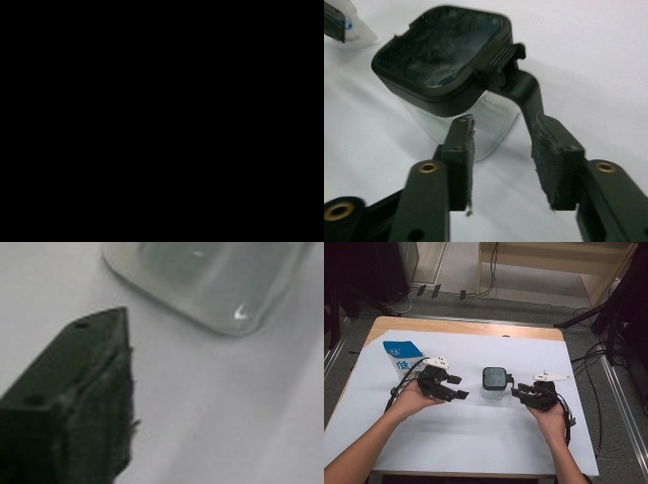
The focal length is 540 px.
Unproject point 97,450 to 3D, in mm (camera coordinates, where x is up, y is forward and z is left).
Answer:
(-13, 81, 9)

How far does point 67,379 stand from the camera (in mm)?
77

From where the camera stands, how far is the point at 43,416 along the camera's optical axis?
0.07 meters

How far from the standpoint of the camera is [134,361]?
0.625ft

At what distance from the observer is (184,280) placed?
187 millimetres

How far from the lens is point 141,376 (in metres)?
0.19

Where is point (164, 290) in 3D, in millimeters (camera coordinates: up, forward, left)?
(27, 195, -1)

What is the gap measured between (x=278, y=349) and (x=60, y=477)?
5.62 inches

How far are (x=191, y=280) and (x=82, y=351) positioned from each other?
0.11m

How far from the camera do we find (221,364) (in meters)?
0.20

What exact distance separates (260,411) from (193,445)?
0.092ft

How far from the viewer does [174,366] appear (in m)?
0.19

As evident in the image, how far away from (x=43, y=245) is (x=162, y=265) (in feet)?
0.17

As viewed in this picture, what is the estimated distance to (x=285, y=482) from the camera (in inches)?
6.90

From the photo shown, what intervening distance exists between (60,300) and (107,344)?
116mm

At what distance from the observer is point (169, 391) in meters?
0.19

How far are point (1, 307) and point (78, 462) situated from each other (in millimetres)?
130

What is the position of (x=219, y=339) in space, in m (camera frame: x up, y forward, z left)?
(0.009, 0.200, -0.022)
